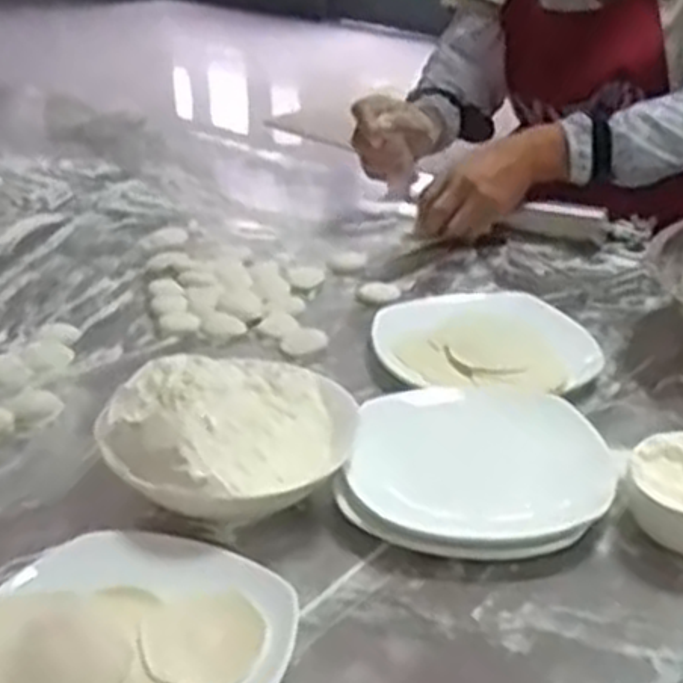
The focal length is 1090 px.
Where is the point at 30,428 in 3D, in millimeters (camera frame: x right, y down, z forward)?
(-229, 65, 812)

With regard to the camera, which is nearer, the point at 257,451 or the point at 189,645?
the point at 189,645

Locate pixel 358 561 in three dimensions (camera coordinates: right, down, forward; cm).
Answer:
(1.1, 14.1, 69.3)

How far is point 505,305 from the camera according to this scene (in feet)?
3.036

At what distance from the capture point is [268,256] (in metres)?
1.102

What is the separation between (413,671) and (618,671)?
116 mm

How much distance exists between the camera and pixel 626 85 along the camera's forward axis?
123.9 centimetres

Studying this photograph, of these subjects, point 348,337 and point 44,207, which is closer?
point 348,337

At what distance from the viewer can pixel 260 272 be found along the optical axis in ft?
3.498

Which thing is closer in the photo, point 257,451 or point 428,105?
point 257,451

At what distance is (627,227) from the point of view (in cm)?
112.9

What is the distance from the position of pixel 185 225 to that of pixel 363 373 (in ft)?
1.227

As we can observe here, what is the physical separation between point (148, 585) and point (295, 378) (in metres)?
0.208

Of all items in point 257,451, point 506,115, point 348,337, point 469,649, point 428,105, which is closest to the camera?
point 469,649

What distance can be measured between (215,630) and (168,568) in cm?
4.6

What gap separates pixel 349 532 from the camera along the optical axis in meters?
0.712

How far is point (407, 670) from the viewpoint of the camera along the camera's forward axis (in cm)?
60.3

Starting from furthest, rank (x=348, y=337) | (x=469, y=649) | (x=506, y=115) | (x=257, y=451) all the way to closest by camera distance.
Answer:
(x=506, y=115) > (x=348, y=337) > (x=257, y=451) > (x=469, y=649)

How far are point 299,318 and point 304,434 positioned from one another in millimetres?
255

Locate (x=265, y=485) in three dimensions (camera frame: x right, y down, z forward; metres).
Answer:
(-0.048, 0.091, 0.682)

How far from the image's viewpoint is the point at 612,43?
123.7cm

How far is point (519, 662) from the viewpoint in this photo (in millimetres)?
605

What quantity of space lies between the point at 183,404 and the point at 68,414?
178 millimetres
